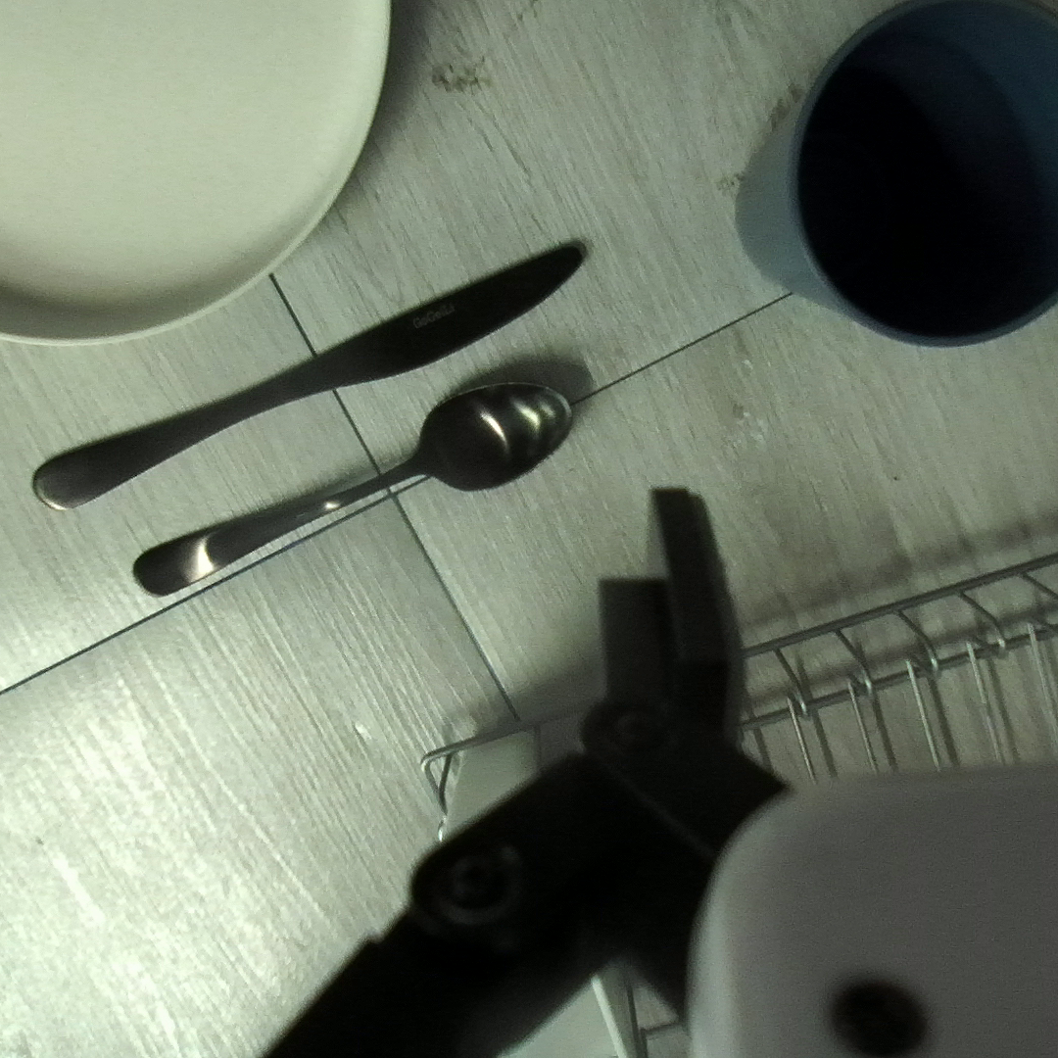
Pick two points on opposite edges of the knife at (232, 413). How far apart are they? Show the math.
Real span ~ 23.8 cm
Opposite edges: (37, 495), (574, 271)
Span in pixels = sqrt((574 - 37)**2 + (495 - 271)**2) = 582 px
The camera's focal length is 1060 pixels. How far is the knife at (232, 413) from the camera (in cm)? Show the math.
Depth = focal length * real span / span in pixels = 1060 * 23.8 / 582 = 43.3 cm
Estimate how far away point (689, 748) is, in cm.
10.6
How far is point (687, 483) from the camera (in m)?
0.440
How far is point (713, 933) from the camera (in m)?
0.078
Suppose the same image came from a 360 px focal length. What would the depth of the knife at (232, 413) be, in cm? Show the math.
Depth = focal length * real span / span in pixels = 360 * 23.8 / 582 = 14.7 cm
